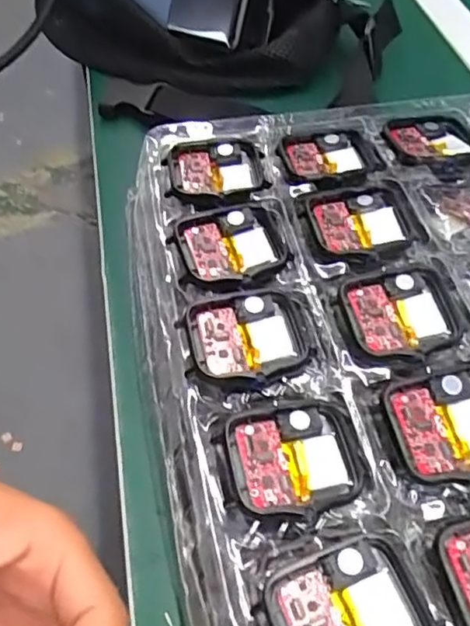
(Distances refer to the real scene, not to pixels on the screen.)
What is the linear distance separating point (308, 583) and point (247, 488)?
3.4cm

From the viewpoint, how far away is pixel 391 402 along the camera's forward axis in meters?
0.209

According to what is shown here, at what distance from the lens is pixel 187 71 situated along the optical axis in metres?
0.444

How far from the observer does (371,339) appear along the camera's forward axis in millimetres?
225

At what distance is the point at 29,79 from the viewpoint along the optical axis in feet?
5.112

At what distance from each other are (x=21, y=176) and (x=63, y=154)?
0.385 ft

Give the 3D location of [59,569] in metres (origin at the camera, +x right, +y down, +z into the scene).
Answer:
(-0.060, 0.087, 0.203)

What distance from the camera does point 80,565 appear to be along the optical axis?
20.5cm

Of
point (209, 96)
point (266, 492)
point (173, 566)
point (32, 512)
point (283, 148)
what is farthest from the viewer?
point (209, 96)

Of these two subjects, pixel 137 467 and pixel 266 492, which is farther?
pixel 137 467

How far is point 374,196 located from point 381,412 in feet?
0.352

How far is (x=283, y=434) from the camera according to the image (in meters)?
0.205

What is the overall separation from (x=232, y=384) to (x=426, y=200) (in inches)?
5.22

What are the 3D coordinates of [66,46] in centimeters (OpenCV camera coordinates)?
(-13.5, -21.3, 47.7)

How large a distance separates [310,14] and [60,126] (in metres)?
1.262

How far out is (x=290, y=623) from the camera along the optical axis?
167 millimetres

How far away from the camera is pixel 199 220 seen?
0.258 meters

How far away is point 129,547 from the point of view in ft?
0.816

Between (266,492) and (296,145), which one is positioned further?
(296,145)

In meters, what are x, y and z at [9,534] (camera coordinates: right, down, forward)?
(-0.078, 0.077, 0.208)

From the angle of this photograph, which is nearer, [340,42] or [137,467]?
[137,467]

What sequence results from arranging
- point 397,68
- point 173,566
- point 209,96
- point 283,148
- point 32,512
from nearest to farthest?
point 32,512 < point 173,566 < point 283,148 < point 209,96 < point 397,68

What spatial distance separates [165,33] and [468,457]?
14.91 inches
